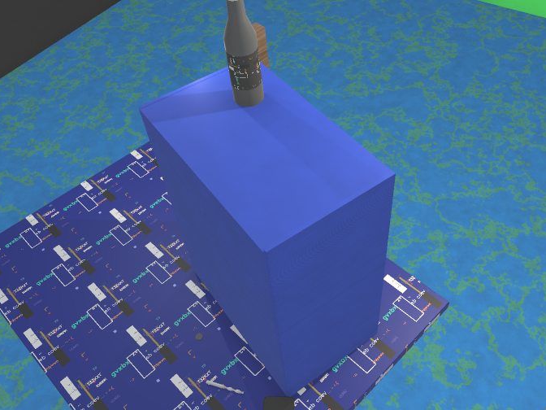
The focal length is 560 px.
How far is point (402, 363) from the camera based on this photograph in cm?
219.6

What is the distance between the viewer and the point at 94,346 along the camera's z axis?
1428mm

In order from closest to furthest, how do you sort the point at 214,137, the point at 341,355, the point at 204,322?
the point at 214,137 → the point at 341,355 → the point at 204,322

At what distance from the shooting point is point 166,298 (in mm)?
1503

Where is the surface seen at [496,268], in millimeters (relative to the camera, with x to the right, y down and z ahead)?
(992, 283, 2437)

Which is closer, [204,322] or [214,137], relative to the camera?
[214,137]

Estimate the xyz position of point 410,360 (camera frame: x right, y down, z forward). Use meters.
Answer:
(0.546, 0.617, 2.199)

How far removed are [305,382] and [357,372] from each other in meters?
0.125

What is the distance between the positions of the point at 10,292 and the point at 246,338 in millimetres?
678

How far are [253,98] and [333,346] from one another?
1.902 ft

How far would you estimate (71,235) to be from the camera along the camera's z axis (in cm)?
167.3

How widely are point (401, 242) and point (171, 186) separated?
158.6cm

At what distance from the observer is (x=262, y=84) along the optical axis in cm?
114.1

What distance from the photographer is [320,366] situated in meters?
1.291

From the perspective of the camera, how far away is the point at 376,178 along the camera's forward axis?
37.24 inches

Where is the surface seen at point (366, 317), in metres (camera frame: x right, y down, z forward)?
(0.215, 0.258, 1.275)

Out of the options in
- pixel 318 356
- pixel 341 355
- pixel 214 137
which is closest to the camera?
pixel 214 137

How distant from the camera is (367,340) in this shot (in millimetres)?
1370

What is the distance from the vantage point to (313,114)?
1.068 meters

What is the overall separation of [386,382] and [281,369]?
3.596 feet

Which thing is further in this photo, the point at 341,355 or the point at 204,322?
the point at 204,322

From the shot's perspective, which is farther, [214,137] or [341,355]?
[341,355]

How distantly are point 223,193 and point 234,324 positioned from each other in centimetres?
57.3
